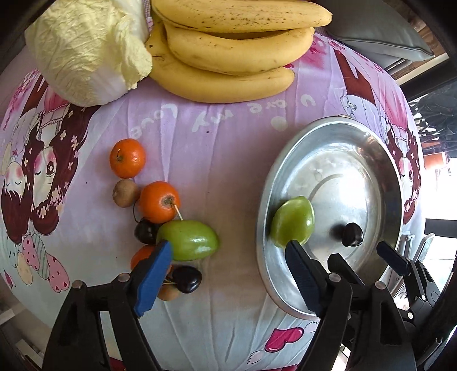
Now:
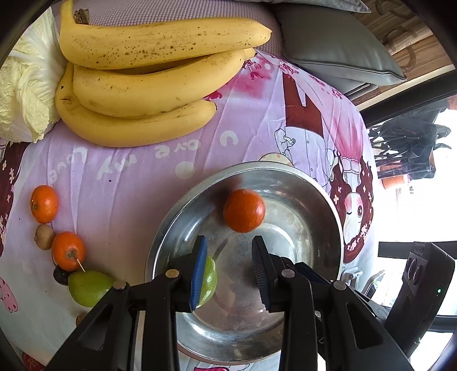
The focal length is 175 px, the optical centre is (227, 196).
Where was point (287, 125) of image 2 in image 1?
[348, 93]
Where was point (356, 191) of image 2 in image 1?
[406, 156]
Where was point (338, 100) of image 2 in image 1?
[381, 74]
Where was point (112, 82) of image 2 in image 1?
[215, 41]
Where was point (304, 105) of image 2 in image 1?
[356, 77]
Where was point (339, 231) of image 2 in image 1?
[399, 186]
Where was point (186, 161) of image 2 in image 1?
[279, 116]
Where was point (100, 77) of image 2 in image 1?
[201, 36]
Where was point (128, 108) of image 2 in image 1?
[233, 64]
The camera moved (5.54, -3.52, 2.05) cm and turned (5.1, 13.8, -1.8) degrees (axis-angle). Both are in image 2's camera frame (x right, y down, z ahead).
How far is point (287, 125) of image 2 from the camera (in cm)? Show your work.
In image 1: (348, 93)
Lens distortion: too large to triangulate
Depth by eye ≈ 21.7 cm
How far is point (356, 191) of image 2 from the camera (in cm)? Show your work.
In image 1: (406, 156)
Lens distortion: too large to triangulate
Depth by eye ≈ 25.3 cm
